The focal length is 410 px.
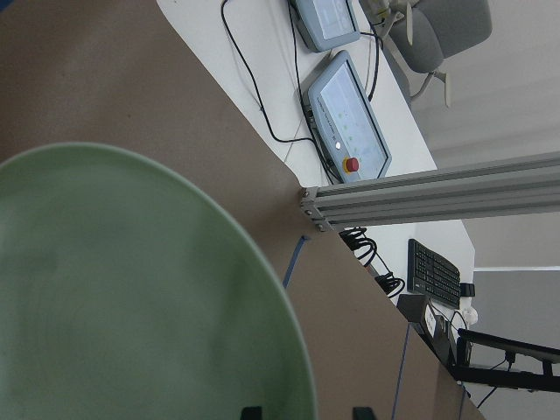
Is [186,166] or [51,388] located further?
[186,166]

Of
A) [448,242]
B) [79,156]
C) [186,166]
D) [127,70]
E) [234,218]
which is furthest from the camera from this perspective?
[448,242]

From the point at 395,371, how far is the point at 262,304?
0.671m

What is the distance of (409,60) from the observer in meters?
2.086

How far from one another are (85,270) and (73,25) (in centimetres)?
24.9

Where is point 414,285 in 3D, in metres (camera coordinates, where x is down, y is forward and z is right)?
(0.201, 1.105, 0.365)

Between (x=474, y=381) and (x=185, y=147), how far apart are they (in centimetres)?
109.8

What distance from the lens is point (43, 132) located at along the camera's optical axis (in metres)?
0.313

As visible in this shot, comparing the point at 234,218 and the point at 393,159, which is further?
the point at 393,159

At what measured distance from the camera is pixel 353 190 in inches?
20.84

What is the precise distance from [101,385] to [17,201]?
0.302 ft

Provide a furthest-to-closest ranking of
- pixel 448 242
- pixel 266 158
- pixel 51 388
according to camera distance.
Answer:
pixel 448 242 → pixel 266 158 → pixel 51 388

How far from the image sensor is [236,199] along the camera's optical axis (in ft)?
1.551

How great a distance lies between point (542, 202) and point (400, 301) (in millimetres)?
672

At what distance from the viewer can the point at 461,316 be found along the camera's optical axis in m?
1.447

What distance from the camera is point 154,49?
1.314 feet

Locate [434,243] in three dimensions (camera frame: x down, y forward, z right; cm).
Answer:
(10.3, 130.6, 49.6)

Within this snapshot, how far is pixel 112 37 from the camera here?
1.201 feet

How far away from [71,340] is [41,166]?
0.081 metres

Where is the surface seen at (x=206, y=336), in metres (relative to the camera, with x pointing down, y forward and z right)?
(0.061, 0.200, -0.036)

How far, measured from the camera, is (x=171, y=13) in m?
0.562

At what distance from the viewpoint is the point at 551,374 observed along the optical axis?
1047mm

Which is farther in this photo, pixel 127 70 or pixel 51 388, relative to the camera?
pixel 127 70
